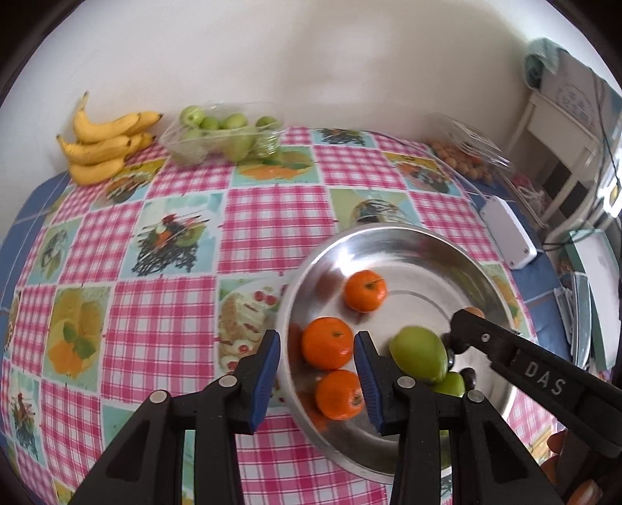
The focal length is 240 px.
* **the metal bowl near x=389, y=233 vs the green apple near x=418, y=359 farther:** the metal bowl
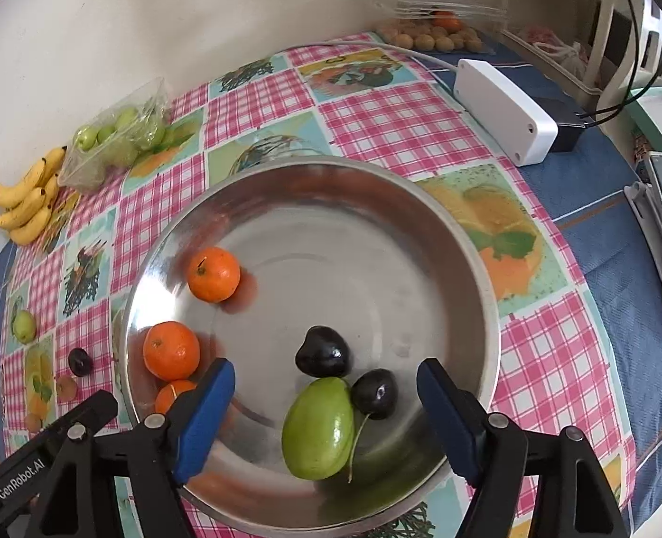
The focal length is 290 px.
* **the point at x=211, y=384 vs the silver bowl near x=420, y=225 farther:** the silver bowl near x=420, y=225
